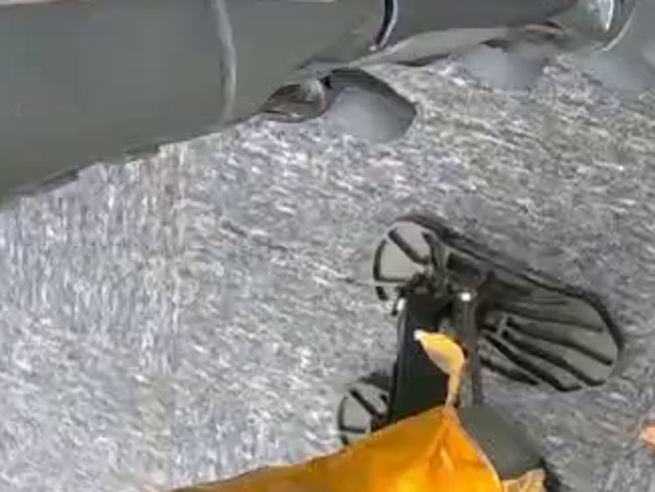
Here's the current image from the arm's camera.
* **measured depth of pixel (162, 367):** 1033 mm
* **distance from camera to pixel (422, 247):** 770 mm
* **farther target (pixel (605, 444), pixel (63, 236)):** Pixel (63, 236)
